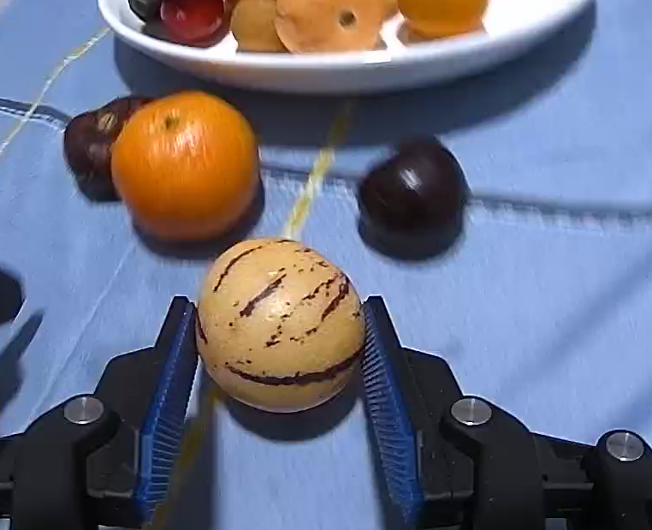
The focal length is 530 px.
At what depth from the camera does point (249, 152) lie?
150 millimetres

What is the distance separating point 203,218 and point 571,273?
110 millimetres

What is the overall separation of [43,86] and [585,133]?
0.255m

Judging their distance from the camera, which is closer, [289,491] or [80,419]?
[80,419]

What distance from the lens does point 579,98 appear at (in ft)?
0.597

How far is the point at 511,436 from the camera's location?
0.251 feet

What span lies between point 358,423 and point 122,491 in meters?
0.077

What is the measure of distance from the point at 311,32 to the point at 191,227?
82 mm

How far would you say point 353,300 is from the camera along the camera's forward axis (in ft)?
0.375

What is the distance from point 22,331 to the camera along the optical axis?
0.159 metres

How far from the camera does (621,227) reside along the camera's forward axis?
0.489ft

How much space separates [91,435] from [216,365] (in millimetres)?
40

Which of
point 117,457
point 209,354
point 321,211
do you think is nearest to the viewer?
point 117,457

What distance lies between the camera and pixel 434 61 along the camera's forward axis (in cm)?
15.6

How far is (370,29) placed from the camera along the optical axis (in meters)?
0.181

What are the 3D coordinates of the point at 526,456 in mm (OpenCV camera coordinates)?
(30, 30, 72)

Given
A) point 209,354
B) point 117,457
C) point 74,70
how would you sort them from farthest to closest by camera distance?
point 74,70
point 209,354
point 117,457

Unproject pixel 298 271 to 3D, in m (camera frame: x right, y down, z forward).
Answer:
(-0.006, 0.001, 0.110)

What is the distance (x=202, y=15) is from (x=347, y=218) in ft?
0.369

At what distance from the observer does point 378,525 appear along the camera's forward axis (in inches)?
4.65

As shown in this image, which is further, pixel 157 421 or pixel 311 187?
pixel 311 187

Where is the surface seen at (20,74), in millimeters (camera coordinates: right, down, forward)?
(-172, -102, 247)

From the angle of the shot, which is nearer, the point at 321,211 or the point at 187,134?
the point at 187,134
